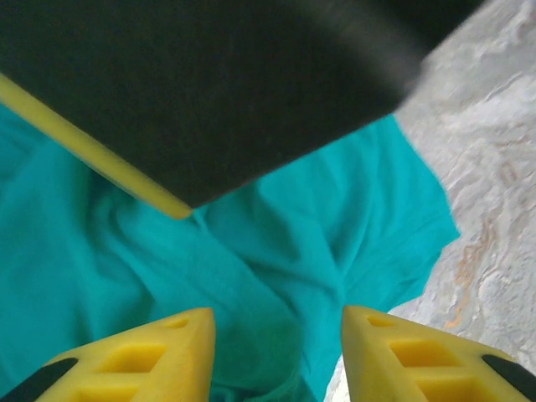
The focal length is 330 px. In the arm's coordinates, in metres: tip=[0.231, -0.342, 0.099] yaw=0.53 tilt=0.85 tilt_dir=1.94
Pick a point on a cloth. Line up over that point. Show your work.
Cloth: pixel (347, 226)
Spot straight below the gripper: (248, 330)
Error right in the image ~ 0.042 m
Error up in the image ~ 0.045 m
Image right, in the arm's axes = (cos(yaw), sin(yaw)) = (cos(0.53), sin(0.53)) = (0.863, 0.506)
Image up, in the arm's axes = (-sin(yaw), cos(yaw)) = (-0.506, 0.863)
Move = error right * image right + error up * image up = 0.042 * (0.863, 0.506) + 0.045 * (-0.506, 0.863) = (0.013, 0.060) m
New position = tip + move = (0.231, -0.342) + (0.013, 0.060) = (0.244, -0.282) m
Distance to move = sqrt(0.013**2 + 0.060**2) = 0.061 m
Lined up before the move (within 0.02 m)? 0.061 >= 0.02, so no
